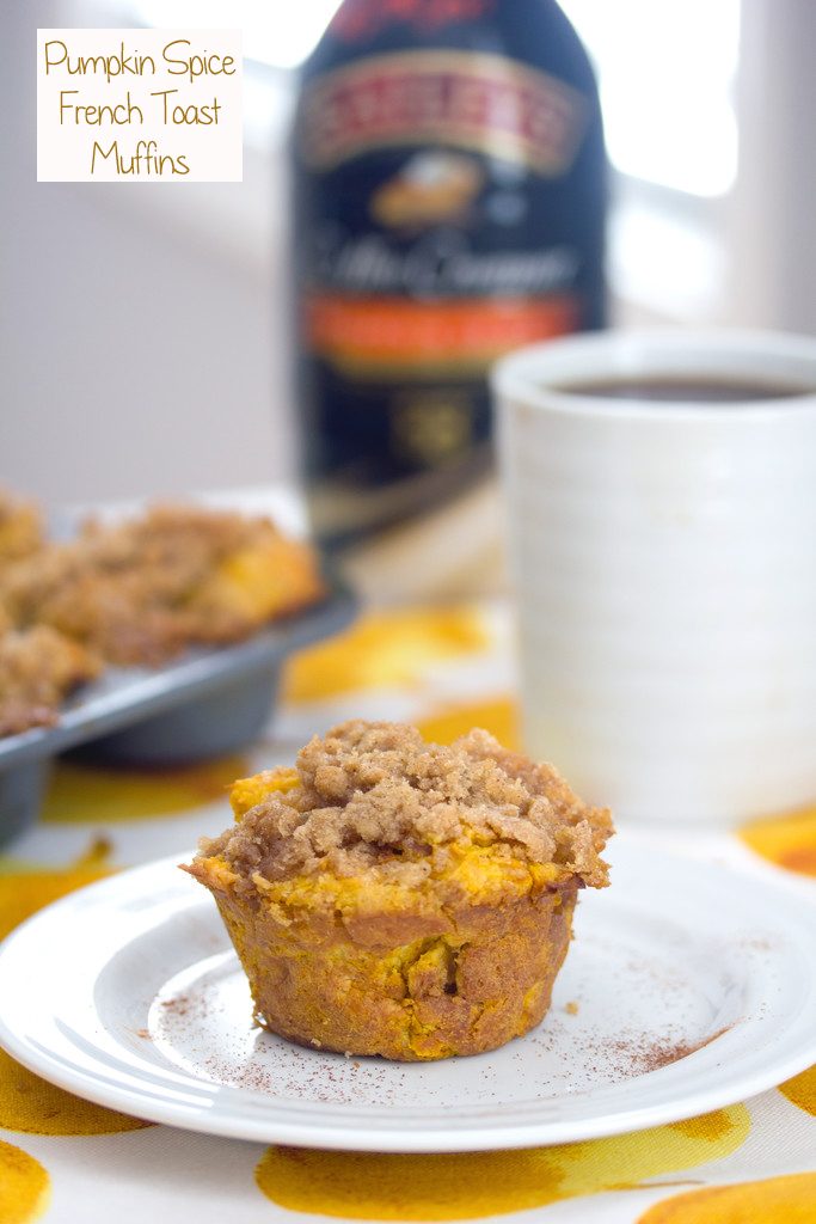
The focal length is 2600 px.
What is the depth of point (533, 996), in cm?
47.8
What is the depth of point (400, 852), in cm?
46.4
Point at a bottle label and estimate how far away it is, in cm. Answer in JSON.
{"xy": [428, 261], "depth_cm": 71.8}
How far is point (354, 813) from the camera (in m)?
0.46
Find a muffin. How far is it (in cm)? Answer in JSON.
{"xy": [404, 889], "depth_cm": 45.9}
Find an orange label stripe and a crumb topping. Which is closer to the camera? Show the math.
Orange label stripe: pixel (430, 328), depth: about 72.3 cm
Crumb topping: pixel (408, 812), depth: about 46.2 cm
Depths: 46.2 < 72.3
Closer: crumb topping
